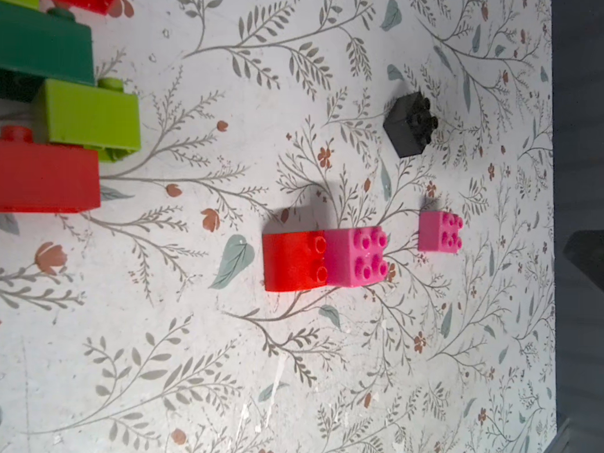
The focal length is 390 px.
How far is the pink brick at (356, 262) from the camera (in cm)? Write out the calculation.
Real size ≈ 3.1 cm
Endpoints: (355, 229), (357, 286)
Size in pixels = √((357 − 355)² + (286 − 229)²) = 57 px
Distance from the camera = focal length × real size / size in pixels = 390 × 3.1 / 57 = 21.2 cm
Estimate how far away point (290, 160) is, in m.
0.240
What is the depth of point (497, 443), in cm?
45.9
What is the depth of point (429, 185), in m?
0.343
